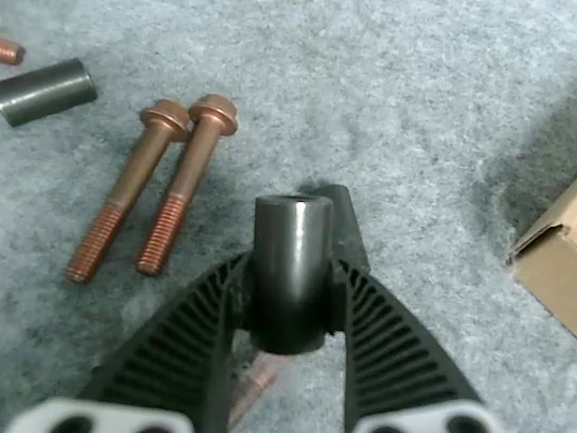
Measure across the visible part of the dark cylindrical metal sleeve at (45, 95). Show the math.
True size ≈ 1.6 cm
Opposite edges: (37, 70), (51, 113)
Apparent size = sqrt((51 - 37)^2 + (113 - 70)^2) = 45 px
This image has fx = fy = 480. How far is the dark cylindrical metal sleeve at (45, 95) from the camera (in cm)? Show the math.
Distance = focal length * true size / apparent size = 480 * 1.6 / 45 = 17.1 cm
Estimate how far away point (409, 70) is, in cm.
23.1
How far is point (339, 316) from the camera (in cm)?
11.2
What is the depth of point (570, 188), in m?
0.191
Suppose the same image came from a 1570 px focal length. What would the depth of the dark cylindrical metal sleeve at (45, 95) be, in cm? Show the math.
Distance = focal length * true size / apparent size = 1570 * 1.6 / 45 = 55.8 cm
